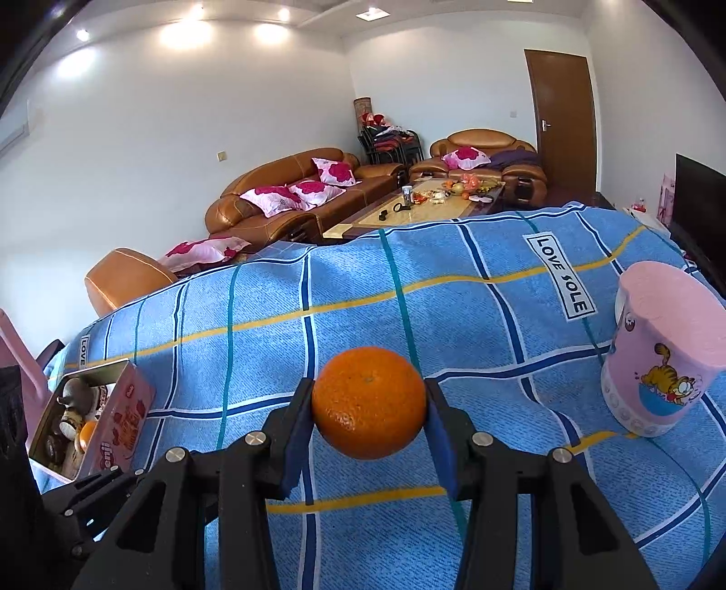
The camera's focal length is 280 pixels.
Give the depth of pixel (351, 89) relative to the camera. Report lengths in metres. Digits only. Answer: 3.247
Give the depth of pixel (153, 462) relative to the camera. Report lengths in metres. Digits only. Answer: 0.159
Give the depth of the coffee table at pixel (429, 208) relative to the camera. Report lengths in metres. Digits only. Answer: 1.464
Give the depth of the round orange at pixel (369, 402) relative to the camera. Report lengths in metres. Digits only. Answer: 0.094
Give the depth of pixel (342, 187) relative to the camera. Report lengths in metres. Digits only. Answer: 2.571
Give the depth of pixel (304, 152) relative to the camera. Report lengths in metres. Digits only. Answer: 2.688
